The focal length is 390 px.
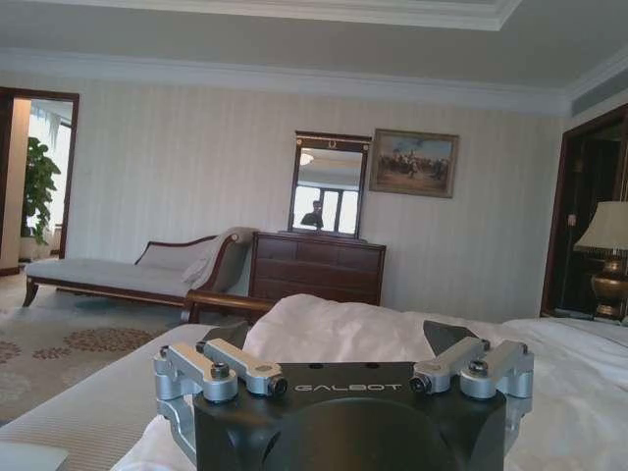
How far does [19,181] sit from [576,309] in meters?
6.011

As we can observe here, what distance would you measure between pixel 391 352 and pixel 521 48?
2.900 m

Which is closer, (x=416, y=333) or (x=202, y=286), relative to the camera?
(x=416, y=333)

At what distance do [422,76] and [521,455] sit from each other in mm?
3587

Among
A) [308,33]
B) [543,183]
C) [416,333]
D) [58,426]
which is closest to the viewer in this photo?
[58,426]

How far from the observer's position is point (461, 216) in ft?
12.245

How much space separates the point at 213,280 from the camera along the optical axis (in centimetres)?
319.8

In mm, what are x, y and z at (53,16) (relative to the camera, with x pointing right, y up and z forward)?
(-2196, 1888, 3221)

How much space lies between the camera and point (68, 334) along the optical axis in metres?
2.782

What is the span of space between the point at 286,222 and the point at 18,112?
128.07 inches

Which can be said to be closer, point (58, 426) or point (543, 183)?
point (58, 426)

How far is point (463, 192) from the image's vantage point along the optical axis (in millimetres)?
3726

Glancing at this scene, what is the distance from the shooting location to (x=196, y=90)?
3.913 m

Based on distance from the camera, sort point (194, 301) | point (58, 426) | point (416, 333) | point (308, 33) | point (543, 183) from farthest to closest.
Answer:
point (543, 183)
point (308, 33)
point (194, 301)
point (416, 333)
point (58, 426)

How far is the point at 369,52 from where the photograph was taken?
3.276 m

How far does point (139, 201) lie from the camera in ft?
13.093

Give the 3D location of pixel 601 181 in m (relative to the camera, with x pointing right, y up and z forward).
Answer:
(2.476, 0.520, 3.311)

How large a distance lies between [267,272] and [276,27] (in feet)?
6.539

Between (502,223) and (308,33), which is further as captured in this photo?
(502,223)

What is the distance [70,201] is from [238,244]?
210.0 centimetres

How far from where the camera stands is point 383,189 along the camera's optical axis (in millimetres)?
3777

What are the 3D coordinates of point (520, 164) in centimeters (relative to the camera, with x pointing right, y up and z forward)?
(196.1, 73.4, 367.5)

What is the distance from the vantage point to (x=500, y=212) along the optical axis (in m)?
3.700
